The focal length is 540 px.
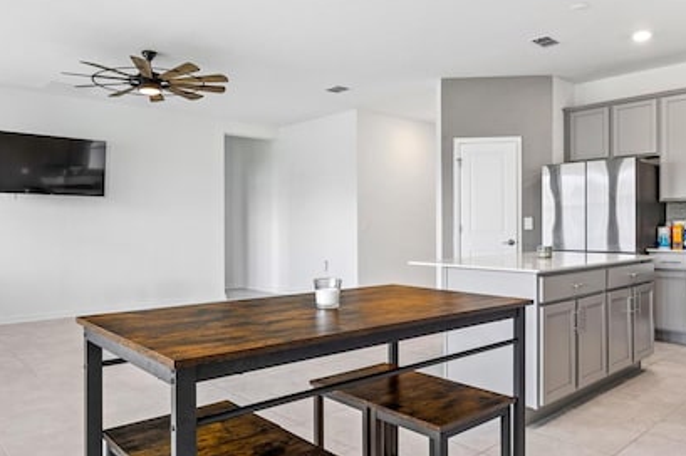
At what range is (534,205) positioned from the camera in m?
5.88

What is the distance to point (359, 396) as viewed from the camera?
176cm

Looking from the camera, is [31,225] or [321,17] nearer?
[321,17]

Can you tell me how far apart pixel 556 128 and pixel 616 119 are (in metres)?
0.58

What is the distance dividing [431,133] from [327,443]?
253 inches

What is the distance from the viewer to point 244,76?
5.73 m

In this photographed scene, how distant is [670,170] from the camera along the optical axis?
5393 millimetres

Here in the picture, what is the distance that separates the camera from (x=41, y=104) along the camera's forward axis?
6.20m

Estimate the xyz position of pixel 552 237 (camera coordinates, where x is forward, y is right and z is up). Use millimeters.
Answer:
(5722, 2184, -94)

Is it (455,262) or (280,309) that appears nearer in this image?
(280,309)

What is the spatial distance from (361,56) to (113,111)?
3557 mm

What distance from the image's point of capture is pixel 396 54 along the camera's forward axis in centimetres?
508

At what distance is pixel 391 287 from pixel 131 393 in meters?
2.33

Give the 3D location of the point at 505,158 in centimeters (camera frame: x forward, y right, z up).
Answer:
(588, 175, 76)

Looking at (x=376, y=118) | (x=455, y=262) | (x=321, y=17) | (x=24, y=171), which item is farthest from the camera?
(x=376, y=118)

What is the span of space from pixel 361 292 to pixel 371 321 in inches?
23.4

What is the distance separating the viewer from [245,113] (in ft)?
24.8

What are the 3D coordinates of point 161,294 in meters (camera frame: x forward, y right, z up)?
(7.28, -2.50, -0.91)

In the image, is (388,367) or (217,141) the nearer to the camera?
(388,367)

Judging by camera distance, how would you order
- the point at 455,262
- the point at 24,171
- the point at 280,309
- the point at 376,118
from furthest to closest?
the point at 376,118 → the point at 24,171 → the point at 455,262 → the point at 280,309

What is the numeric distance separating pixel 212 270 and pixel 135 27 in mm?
4184

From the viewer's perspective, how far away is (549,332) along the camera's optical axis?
3.08m

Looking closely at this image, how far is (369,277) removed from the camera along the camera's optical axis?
24.8 feet
